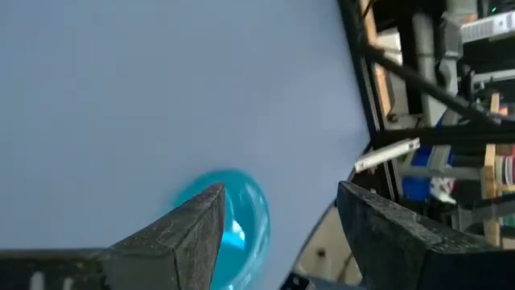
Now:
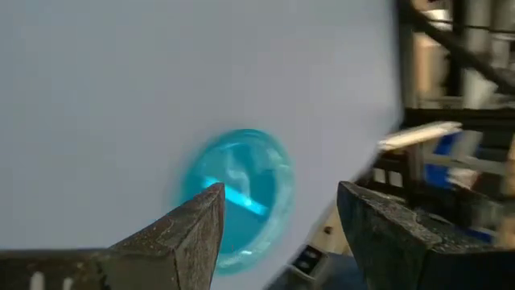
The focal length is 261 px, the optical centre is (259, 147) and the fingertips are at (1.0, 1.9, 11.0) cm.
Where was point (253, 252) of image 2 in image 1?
[239, 287]
